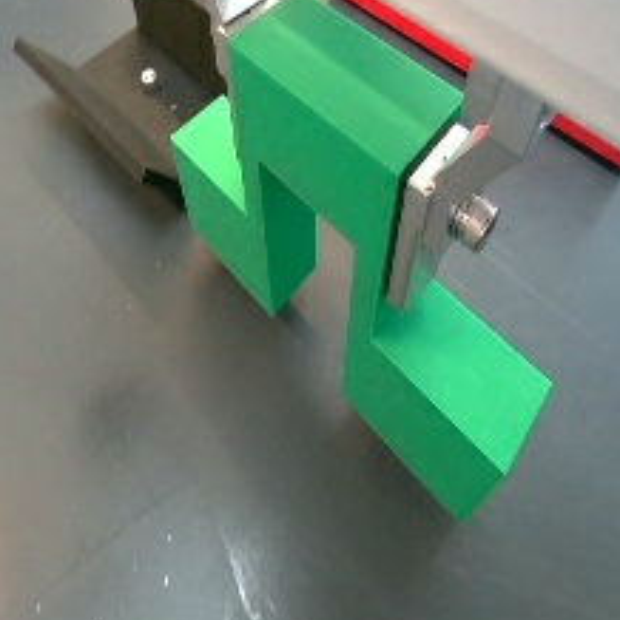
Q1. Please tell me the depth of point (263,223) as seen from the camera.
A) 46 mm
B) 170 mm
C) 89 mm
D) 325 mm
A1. B)

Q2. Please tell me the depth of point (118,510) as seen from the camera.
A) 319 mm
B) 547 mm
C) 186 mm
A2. C)

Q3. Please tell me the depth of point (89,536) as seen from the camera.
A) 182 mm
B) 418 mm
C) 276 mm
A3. A)

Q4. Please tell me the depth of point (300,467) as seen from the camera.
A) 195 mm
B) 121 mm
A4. A)

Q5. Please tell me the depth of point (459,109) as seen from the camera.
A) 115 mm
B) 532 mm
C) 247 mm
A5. A)

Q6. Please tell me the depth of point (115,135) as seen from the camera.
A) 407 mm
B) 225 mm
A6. B)

